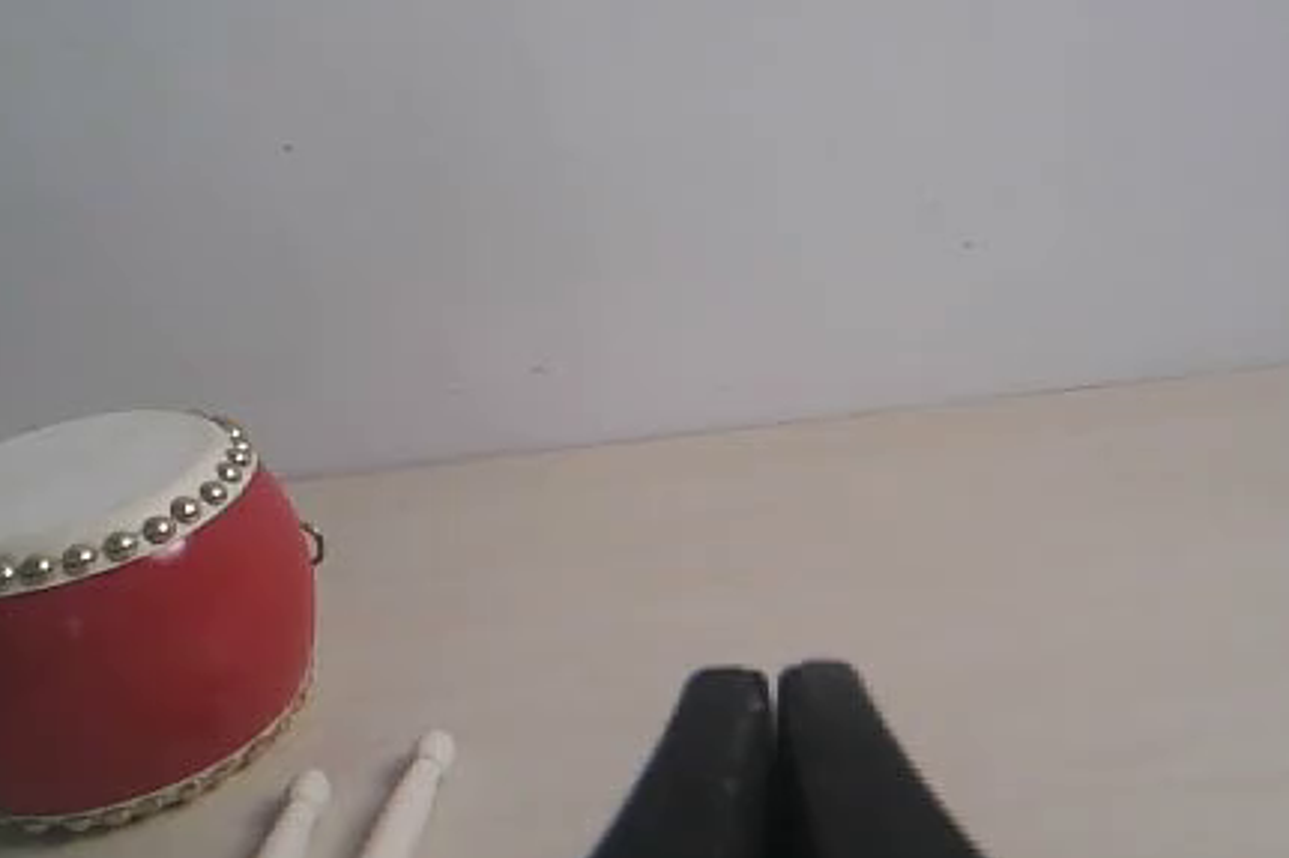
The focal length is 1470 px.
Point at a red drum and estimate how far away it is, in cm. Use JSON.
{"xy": [91, 596], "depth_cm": 45.7}
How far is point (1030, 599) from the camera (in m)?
0.544
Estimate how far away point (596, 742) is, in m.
0.496
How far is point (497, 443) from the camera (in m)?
0.720
